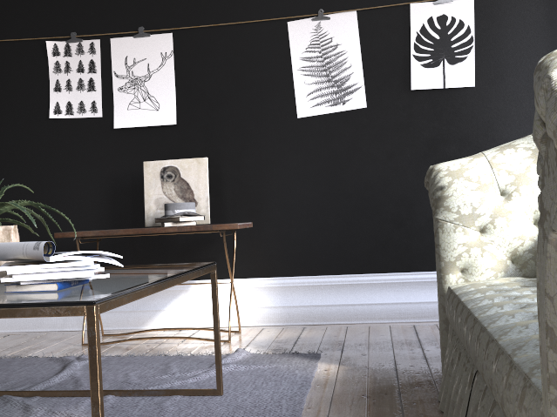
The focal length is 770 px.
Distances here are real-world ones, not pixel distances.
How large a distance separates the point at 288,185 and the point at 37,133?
6.10ft

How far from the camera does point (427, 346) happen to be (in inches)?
166

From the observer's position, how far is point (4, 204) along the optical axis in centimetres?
242

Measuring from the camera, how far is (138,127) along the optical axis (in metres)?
5.41

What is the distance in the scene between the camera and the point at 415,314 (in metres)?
5.14

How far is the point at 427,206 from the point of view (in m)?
5.17

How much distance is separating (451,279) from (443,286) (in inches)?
1.9

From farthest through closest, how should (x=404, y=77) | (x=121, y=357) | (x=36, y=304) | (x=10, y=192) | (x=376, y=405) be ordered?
(x=10, y=192)
(x=404, y=77)
(x=121, y=357)
(x=376, y=405)
(x=36, y=304)

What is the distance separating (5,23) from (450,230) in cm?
379

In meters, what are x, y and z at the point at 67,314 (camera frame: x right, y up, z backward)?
(-0.50, -0.25, -1.80)

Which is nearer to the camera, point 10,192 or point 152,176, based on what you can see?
point 152,176

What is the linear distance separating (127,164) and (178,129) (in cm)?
44

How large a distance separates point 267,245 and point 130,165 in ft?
3.68

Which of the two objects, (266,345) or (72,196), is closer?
(266,345)

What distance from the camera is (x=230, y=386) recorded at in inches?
132

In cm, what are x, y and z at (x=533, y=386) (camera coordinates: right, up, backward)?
(46, -32, -142)

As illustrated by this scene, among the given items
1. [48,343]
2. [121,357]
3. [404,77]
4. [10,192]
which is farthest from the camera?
[10,192]

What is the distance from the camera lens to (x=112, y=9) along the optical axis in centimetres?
544

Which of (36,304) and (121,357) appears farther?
(121,357)

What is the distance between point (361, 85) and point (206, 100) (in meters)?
1.06

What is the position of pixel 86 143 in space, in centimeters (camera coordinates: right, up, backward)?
(-137, 47, -546)

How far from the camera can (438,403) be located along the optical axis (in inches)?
117

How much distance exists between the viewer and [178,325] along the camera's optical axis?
533 centimetres
